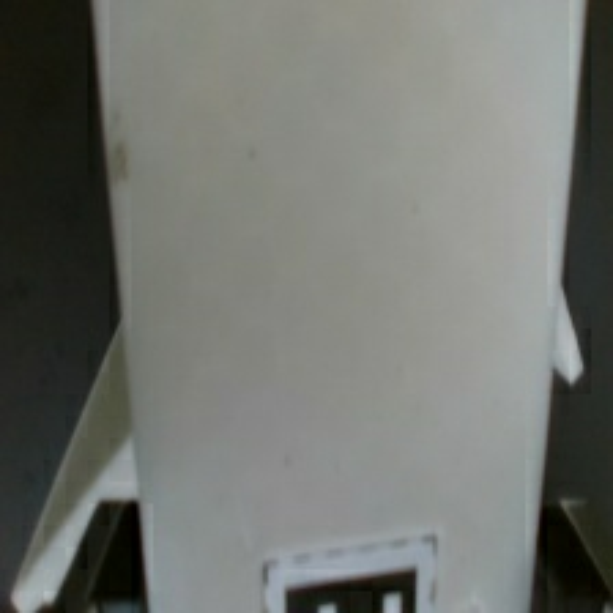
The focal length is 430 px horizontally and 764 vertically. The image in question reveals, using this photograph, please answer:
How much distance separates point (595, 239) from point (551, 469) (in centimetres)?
8.3

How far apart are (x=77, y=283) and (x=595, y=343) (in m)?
0.289

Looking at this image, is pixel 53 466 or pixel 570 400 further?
pixel 570 400

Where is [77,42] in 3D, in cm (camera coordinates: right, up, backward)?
(-10.5, 6.6, -19.5)

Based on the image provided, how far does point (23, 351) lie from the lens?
215 millimetres

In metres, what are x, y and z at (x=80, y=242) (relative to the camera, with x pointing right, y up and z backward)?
(-0.111, 0.016, -0.210)

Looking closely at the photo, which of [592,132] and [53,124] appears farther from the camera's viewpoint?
[592,132]

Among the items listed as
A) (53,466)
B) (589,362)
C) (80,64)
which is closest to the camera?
(80,64)

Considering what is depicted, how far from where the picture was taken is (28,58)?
19.4cm

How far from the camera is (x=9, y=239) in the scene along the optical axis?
20.6 cm

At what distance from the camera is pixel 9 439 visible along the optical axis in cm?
22.1

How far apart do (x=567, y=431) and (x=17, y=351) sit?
1.015 ft

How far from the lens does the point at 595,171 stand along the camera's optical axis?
245 millimetres

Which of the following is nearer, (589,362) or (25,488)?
(25,488)

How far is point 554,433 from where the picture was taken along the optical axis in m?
0.266

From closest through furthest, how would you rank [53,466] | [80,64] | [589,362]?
[80,64] → [53,466] → [589,362]

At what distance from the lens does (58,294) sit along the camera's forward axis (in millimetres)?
213

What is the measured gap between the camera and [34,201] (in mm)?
204

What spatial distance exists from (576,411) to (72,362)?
0.287 meters

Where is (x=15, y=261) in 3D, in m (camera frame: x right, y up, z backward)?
(-0.142, 0.011, -0.207)

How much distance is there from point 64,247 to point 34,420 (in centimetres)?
5.4

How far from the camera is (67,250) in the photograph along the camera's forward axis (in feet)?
0.689
